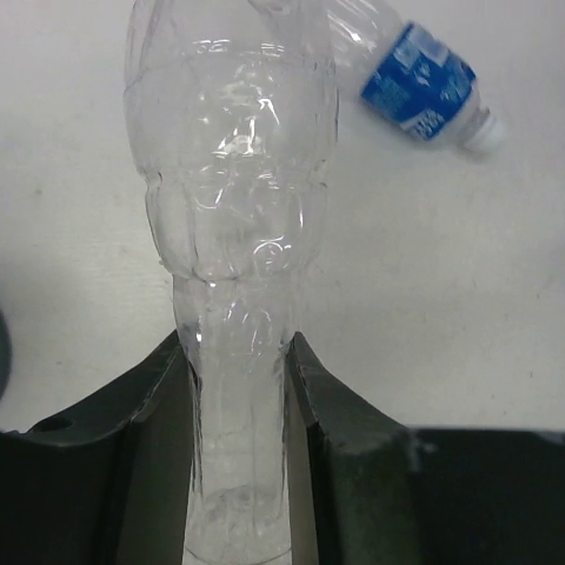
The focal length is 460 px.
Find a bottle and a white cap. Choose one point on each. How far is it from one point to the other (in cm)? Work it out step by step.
Bottle: pixel (393, 67), depth ≈ 33.7 cm
White cap: pixel (490, 135), depth ≈ 35.9 cm
Gap across the image ≈ 9.3 cm
Depth gap = 35.9 - 33.7 = 2.2 cm
Straight-line distance = √(gap across the image² + depth gap²) = √(9.3² + 2.2²) = 9.6 cm
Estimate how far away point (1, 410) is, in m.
0.387
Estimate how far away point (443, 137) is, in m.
0.371
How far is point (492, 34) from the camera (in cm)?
39.9
